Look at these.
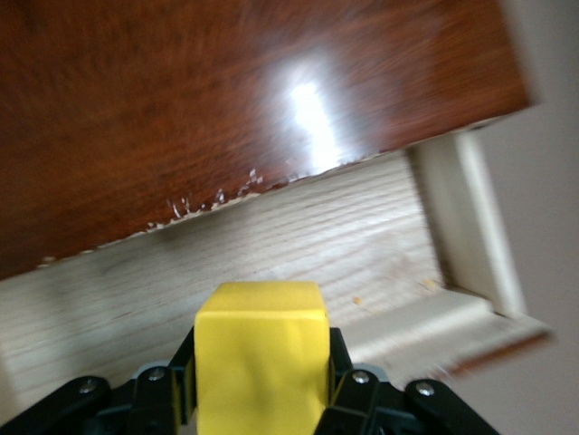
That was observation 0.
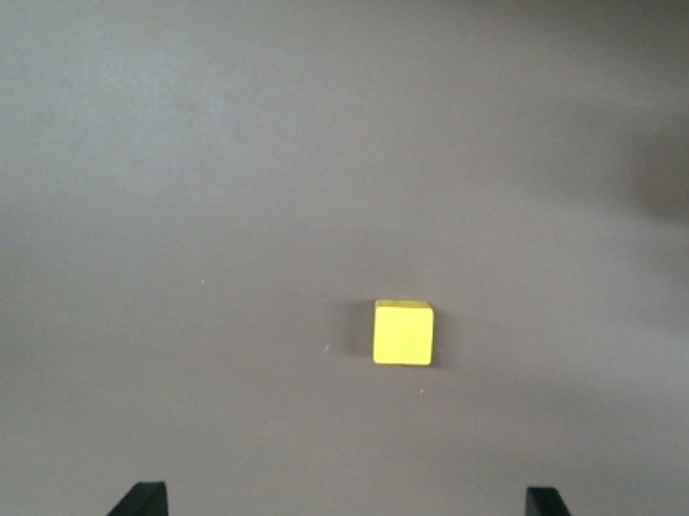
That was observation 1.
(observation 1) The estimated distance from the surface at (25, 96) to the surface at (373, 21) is 32.2cm.
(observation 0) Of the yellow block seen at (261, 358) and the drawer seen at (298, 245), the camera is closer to the yellow block.
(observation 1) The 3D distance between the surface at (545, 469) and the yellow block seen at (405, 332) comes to 20.0cm.
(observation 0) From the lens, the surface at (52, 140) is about 14.4cm away.
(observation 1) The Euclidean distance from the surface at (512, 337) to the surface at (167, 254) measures 32.8cm.
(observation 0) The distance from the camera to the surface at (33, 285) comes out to 22.2cm.
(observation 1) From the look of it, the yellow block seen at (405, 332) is 51.7cm from the camera.
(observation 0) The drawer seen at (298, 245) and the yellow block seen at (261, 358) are 11.7cm apart.
